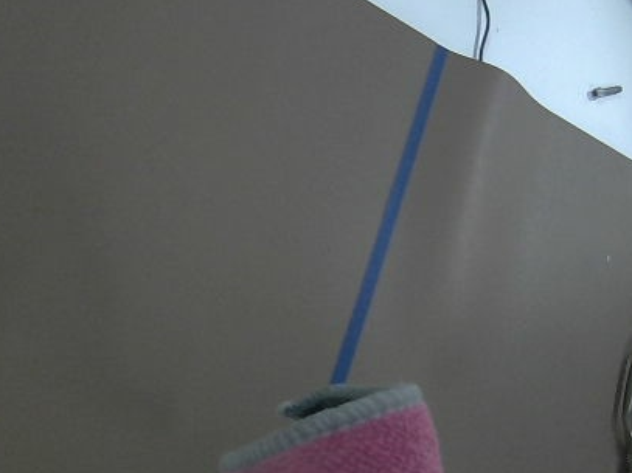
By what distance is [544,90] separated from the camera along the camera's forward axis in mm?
724

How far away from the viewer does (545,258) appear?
1.738 ft

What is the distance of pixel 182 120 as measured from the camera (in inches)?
17.77

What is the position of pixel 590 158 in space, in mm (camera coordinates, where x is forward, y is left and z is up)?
(574, -223, 63)

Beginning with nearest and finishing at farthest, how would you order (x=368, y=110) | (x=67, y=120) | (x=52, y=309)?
1. (x=52, y=309)
2. (x=67, y=120)
3. (x=368, y=110)

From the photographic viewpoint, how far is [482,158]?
1.737 ft

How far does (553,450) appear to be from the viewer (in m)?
0.49

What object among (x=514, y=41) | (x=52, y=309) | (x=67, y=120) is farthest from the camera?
(x=514, y=41)

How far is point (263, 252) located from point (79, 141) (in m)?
0.12

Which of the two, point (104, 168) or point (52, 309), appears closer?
point (52, 309)

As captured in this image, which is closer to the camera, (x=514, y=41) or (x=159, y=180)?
(x=159, y=180)

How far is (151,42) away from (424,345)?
0.841ft

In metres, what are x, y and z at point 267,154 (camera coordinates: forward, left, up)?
(0.467, 0.030, 0.052)

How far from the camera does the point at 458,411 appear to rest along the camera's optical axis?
1.531 ft

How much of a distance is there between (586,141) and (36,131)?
0.41m

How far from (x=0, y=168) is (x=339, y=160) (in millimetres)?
201

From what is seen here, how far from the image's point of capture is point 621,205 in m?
0.57

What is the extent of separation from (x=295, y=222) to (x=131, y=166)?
0.10m

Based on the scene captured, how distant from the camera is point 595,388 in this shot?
51.4 centimetres

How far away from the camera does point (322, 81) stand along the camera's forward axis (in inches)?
19.56

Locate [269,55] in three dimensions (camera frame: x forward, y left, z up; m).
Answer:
(0.487, 0.030, 0.120)

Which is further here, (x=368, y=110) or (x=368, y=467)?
(x=368, y=110)

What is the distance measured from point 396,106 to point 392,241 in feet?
0.33
